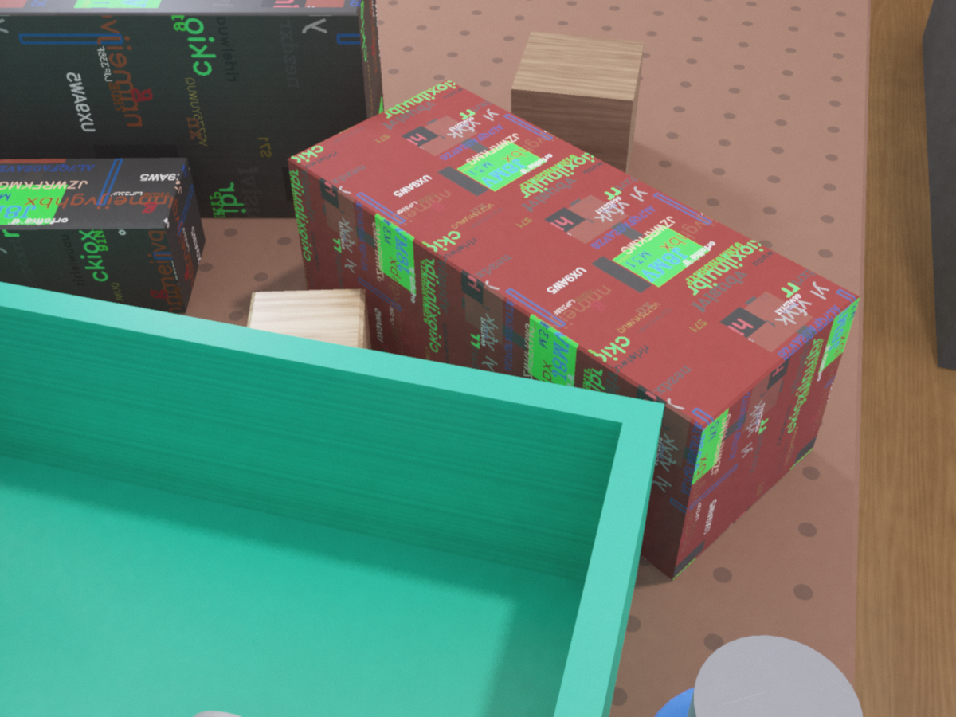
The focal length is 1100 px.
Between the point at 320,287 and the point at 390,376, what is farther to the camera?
the point at 320,287

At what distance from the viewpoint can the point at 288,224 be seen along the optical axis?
464 millimetres

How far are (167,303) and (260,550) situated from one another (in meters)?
0.125

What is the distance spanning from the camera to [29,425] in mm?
350

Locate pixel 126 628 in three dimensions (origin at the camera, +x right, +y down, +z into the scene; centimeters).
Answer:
(-10.2, 7.9, 31.9)

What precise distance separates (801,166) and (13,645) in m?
0.372

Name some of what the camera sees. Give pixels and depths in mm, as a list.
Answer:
- box [577,293]: 324 mm

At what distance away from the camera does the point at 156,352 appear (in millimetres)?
308

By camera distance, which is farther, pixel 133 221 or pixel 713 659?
pixel 133 221

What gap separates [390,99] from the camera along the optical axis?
0.537 metres

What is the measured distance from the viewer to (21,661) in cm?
31.1

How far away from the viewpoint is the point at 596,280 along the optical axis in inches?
12.94

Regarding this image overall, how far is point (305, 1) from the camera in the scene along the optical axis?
1.342 feet

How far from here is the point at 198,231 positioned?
44.3 centimetres

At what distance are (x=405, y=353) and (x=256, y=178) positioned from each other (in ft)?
0.388

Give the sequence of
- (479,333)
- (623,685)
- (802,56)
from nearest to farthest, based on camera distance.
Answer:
1. (623,685)
2. (479,333)
3. (802,56)

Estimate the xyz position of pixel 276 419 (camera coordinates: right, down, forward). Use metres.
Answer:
(-0.058, 0.018, 0.315)

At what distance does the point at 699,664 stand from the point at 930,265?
3.994 feet
